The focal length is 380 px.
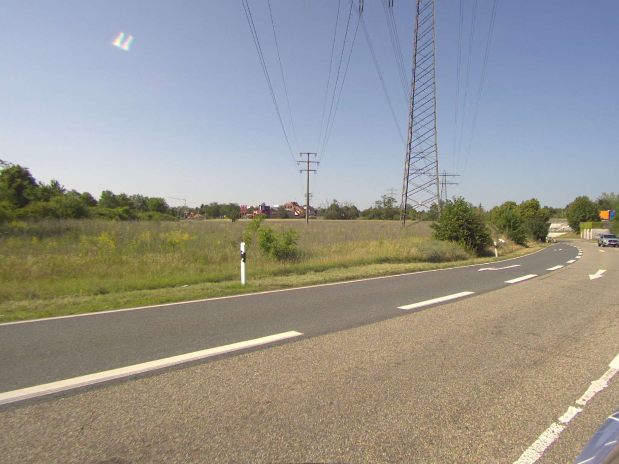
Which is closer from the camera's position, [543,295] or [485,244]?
[543,295]

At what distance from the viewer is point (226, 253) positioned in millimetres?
15352

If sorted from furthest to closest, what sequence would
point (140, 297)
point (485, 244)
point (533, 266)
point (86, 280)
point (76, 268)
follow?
point (485, 244) → point (533, 266) → point (76, 268) → point (86, 280) → point (140, 297)

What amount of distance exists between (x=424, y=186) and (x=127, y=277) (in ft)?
184

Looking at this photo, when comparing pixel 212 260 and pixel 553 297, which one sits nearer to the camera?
pixel 553 297

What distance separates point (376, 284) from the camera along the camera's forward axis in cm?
1082

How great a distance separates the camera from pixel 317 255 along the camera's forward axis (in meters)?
16.9

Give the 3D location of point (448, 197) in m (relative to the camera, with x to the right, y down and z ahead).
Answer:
(10.70, -2.53, 29.36)

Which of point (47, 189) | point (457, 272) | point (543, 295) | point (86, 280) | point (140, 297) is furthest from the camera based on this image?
point (47, 189)

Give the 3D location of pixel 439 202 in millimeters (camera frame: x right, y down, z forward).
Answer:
(20564, -4577, 60444)

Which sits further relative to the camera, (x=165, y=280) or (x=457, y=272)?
(x=457, y=272)

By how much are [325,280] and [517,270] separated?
8547mm

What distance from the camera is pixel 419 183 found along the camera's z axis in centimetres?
6156

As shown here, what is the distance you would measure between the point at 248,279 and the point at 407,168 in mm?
55053

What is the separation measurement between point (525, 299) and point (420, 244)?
14.6 meters

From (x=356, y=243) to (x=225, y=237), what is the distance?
935cm

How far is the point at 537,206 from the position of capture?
77.2m

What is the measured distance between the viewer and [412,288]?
399 inches

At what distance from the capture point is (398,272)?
13861mm

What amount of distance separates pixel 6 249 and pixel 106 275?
426 inches

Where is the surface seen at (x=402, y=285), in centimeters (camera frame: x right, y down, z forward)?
(255, 141, 1045)

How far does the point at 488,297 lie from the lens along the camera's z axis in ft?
28.7

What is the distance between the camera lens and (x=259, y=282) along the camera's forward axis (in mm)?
10872
